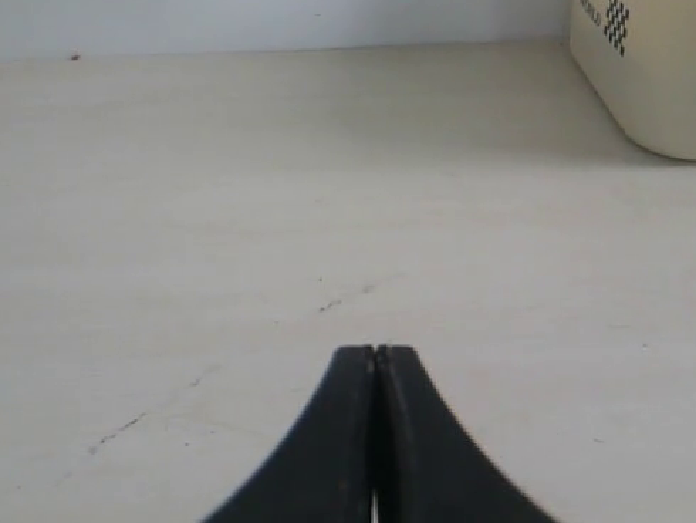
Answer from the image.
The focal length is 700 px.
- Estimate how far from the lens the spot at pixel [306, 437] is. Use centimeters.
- approx. 8.7cm
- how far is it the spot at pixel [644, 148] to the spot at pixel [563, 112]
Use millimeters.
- approx. 72mm
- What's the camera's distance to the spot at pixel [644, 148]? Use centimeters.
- approx. 48.6cm
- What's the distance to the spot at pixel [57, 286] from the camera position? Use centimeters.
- approx. 40.4cm
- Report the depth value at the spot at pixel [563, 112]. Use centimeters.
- approx. 53.1cm
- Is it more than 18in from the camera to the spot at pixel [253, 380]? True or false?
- false
